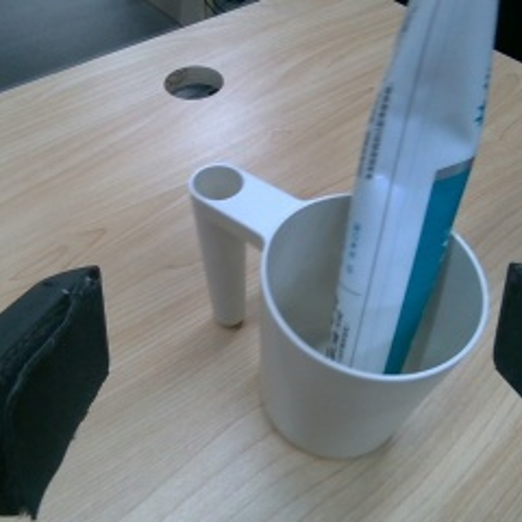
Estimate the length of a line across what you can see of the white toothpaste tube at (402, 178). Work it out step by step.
Real size ≈ 3.4 cm
Endpoints: (360, 168), (461, 193)
Apparent size = √((461 - 360)² + (193 - 168)²) = 104 px
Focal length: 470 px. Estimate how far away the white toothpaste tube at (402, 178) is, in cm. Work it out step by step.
Distance = focal length · real size / apparent size = 470 · 3.4 / 104 = 15.4 cm
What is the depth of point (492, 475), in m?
0.207
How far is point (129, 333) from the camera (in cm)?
25.1
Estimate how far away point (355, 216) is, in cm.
16.5
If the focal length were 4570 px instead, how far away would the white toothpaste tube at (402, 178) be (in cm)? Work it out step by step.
Distance = focal length · real size / apparent size = 4570 · 3.4 / 104 = 149.4 cm
